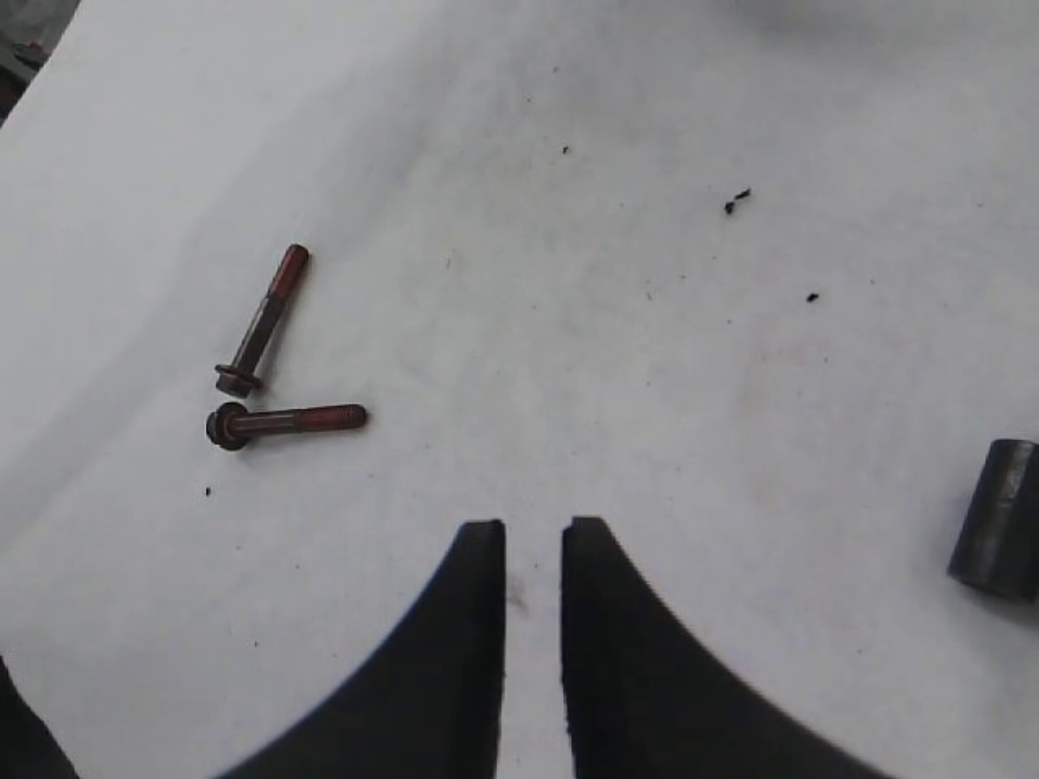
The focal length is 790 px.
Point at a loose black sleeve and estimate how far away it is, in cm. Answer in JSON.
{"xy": [995, 521], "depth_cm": 18.1}
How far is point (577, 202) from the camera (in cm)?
29.4
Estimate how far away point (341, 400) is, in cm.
31.8
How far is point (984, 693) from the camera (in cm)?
17.9
